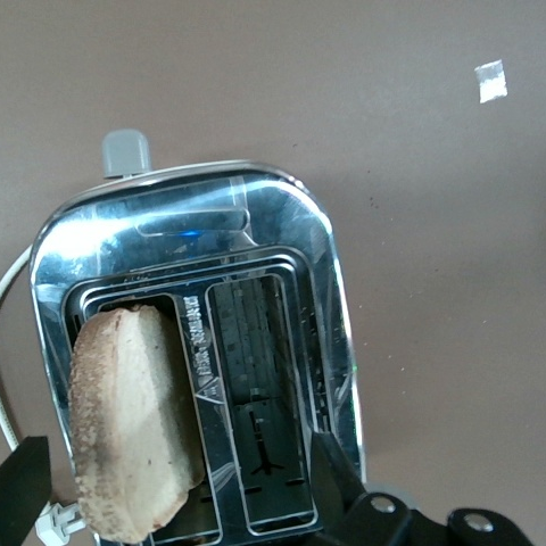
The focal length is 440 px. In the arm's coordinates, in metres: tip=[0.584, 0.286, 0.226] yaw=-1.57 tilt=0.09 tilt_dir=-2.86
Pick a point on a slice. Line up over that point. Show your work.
Slice: pixel (134, 432)
Spot straight below the gripper: (186, 384)
Offset right in the picture ~ -0.021 m
Offset up in the picture ~ -0.006 m
Picture right, in the arm's axes = (cos(yaw), sin(yaw)) = (cos(-1.57), sin(-1.57)) = (0.001, -1.000)
Picture up, in the arm's axes = (-sin(yaw), cos(yaw)) = (1.000, 0.001)
Move = offset right * picture right + offset up * picture up = -0.021 * (0.001, -1.000) + (-0.006) * (1.000, 0.001) = (-0.006, 0.021) m
New position = tip + move = (0.584, 0.286) + (-0.006, 0.021) = (0.578, 0.307) m
Distance to move = sqrt((-0.006)**2 + 0.021**2) = 0.022 m
Lined up before the move (within 0.02 m)? 0.022 >= 0.02, so no
